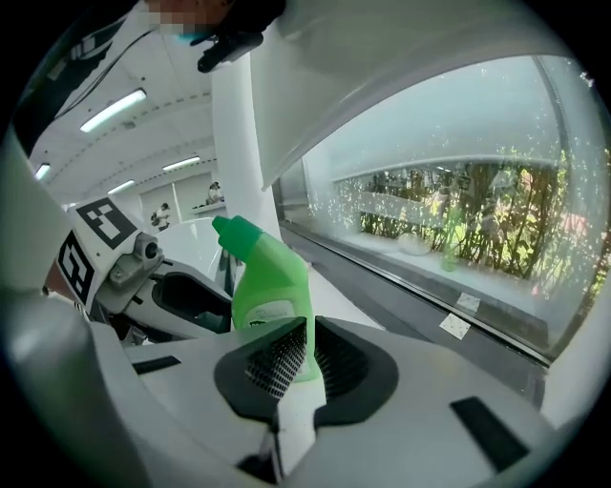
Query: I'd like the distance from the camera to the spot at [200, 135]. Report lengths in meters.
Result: 3.306m
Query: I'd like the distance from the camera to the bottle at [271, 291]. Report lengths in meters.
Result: 0.112m
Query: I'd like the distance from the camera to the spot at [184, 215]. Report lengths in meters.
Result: 5.113m
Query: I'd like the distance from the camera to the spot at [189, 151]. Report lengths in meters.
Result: 3.797m
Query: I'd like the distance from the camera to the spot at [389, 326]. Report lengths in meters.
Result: 0.218m
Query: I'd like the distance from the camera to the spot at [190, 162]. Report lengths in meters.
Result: 4.406m
